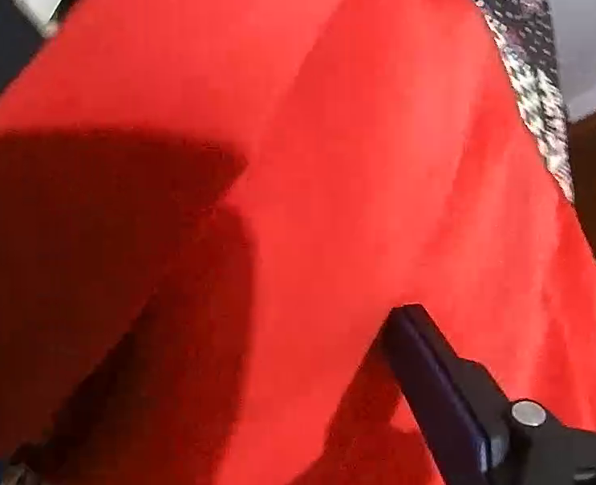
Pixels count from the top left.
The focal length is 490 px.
How far apart, point to point, are the spot at pixel (x=171, y=460) and the spot at pixel (x=593, y=220) (centimetres)?
198.8
Let me know the depth of the spot at pixel (x=171, y=460). In centimetres, please.
9.3
Estimate depth: the spot at pixel (x=35, y=462). In centimetres, please.
9.7
Which is at less depth: the spot at pixel (x=492, y=6) or the spot at pixel (x=593, y=220)?
spot at pixel (x=492, y=6)
Report the depth value at the spot at pixel (x=45, y=470). In centimetres, please.
9.7
Which object lies further away from the lens, the spot at pixel (x=141, y=452) or the spot at pixel (x=557, y=12)?
spot at pixel (x=557, y=12)
